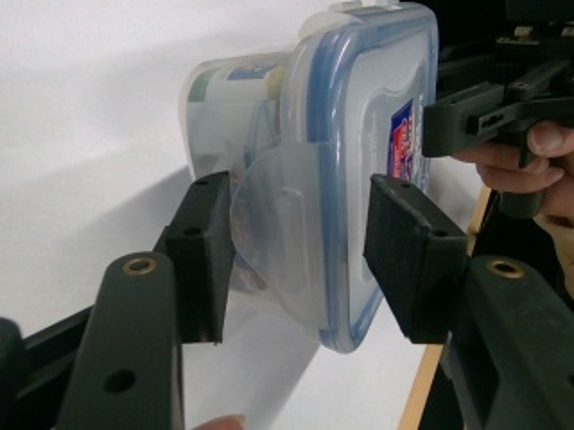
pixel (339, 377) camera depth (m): 0.171
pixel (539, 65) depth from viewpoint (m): 0.209
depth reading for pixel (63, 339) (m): 0.069
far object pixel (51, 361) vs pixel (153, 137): pixel (153, 137)
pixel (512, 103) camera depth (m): 0.177
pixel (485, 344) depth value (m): 0.073
